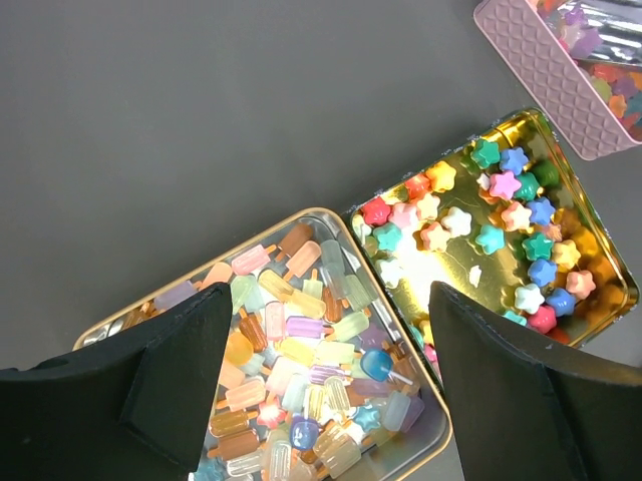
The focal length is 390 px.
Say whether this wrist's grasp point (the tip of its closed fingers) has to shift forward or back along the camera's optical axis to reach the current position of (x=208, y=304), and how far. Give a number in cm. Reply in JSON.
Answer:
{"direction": "back", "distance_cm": 2.8}

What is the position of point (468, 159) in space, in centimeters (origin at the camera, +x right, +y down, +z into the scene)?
(11.9, -6.8, 32.4)

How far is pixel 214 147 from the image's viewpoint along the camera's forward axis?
0.292 m

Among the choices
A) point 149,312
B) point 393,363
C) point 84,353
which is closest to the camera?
point 84,353

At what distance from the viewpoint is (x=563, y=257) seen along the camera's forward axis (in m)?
0.321

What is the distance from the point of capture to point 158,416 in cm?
8.7

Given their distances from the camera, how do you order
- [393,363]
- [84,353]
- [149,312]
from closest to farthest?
[84,353] → [149,312] → [393,363]

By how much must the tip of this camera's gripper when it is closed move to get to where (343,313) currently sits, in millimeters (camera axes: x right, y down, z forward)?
(12, 36, 151)

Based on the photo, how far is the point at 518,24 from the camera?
12.19 inches

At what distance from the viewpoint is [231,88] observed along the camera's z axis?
296mm

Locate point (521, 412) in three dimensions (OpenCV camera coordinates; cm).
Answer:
(3.8, 3.3, 7.5)

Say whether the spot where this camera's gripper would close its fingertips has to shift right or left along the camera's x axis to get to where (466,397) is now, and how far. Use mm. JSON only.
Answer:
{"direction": "right", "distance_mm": 37}

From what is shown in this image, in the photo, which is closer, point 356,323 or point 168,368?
point 168,368

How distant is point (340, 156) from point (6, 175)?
23.7cm

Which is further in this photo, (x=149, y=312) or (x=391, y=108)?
(x=391, y=108)

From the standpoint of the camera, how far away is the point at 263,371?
0.944ft

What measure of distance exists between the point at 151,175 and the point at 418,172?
7.57 inches

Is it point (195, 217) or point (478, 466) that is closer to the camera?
point (478, 466)

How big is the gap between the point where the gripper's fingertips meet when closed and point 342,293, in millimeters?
153

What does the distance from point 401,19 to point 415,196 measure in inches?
5.89

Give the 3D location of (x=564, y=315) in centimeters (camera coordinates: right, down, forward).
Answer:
(20.0, 6.2, 32.6)

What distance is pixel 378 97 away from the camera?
316 millimetres

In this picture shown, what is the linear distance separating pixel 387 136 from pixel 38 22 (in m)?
0.266

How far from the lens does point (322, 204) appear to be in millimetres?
304

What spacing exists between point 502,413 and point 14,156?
329mm

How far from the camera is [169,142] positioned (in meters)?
0.287

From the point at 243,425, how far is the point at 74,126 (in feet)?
0.809
